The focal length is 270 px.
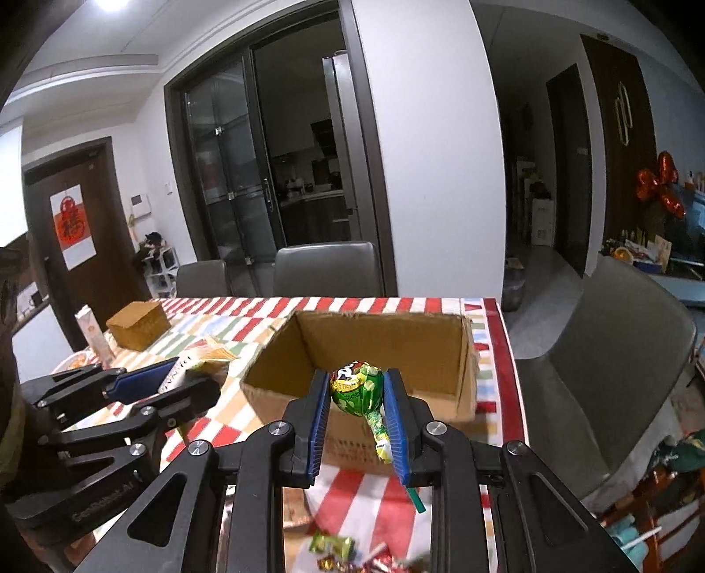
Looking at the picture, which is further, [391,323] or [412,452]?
[391,323]

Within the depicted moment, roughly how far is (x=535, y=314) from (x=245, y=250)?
2182 mm

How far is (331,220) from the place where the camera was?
137.65 inches

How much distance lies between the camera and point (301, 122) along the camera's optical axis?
9.984 ft

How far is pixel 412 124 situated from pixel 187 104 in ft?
5.649

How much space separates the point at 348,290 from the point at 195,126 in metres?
1.845

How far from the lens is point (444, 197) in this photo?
1.189 meters

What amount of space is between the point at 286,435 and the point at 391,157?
1.331 m

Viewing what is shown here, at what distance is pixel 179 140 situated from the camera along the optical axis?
1.460 metres

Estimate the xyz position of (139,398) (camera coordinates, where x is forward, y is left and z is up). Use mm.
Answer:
(115, 129, -56)

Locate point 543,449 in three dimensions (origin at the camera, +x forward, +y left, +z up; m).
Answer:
(0.450, -0.431, -0.338)

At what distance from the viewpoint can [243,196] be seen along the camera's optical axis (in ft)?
5.389

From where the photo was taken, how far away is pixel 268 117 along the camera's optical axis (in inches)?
121.70

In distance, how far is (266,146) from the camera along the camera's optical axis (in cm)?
142.3

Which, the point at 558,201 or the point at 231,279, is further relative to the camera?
the point at 558,201

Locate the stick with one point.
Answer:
(417, 498)

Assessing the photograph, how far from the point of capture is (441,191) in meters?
1.179

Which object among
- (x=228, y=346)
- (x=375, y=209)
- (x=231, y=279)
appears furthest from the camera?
(x=231, y=279)
